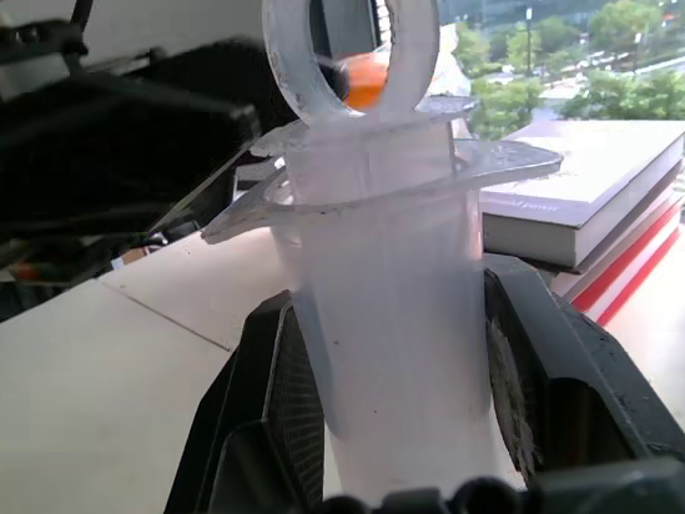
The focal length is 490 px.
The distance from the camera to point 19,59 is 4 inches.
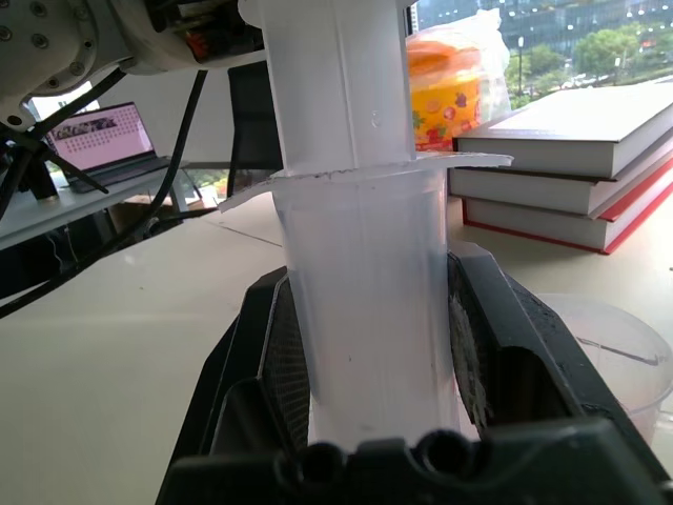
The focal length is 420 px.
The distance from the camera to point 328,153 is 3 inches.
